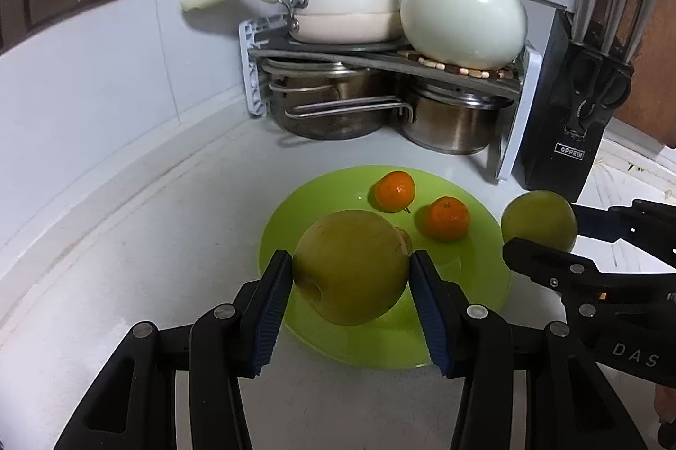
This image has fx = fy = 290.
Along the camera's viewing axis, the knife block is 10.5 in out.
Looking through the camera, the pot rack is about 12.3 in away.
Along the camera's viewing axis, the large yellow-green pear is 3.9 in out.
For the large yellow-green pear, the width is 1.8 in.
